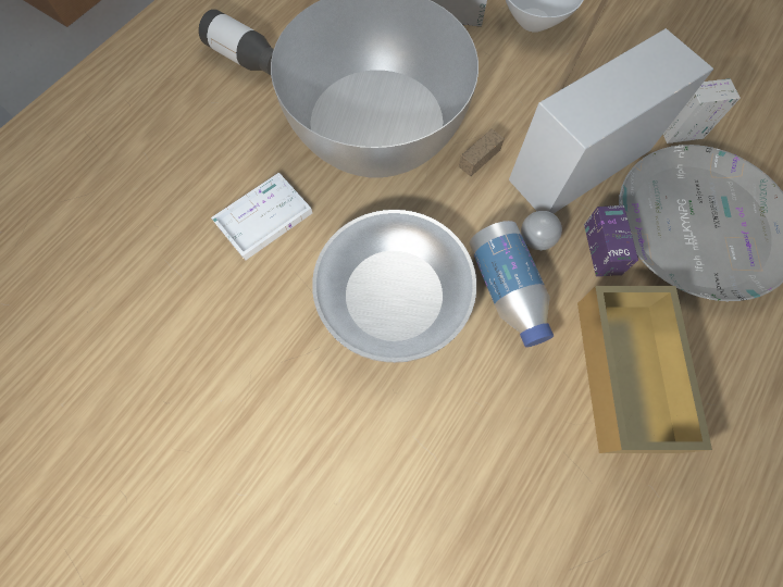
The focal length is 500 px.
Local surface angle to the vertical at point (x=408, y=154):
7 degrees
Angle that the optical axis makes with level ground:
69 degrees
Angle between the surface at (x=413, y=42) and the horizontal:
70 degrees
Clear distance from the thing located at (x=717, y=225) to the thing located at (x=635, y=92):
0.7 centimeters
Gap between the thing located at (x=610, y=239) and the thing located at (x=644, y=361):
3.1 centimeters
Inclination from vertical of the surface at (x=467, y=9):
0 degrees
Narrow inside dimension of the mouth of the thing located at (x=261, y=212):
5.5 centimeters
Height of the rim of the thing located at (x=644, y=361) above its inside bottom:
4.3 centimeters
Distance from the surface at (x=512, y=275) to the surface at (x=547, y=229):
7.3 centimeters
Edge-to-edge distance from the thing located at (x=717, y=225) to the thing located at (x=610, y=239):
0.4 centimeters
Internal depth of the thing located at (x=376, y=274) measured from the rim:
3.6 centimeters
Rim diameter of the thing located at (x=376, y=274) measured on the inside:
15.6 centimeters
